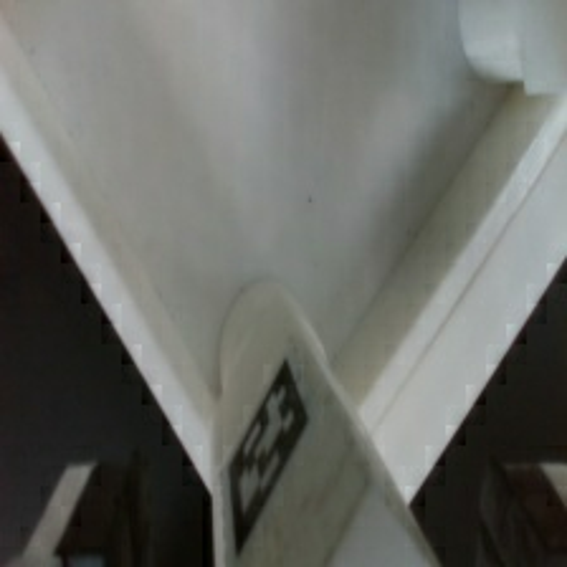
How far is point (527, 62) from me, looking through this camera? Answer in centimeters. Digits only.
12.5
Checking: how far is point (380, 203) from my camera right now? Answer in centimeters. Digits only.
15.0
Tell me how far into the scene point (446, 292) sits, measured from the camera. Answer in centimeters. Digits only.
13.1
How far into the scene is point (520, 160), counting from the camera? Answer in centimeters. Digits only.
13.2
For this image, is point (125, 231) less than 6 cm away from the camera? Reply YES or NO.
NO
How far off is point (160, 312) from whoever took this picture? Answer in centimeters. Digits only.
13.2
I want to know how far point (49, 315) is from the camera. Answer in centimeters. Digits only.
13.1
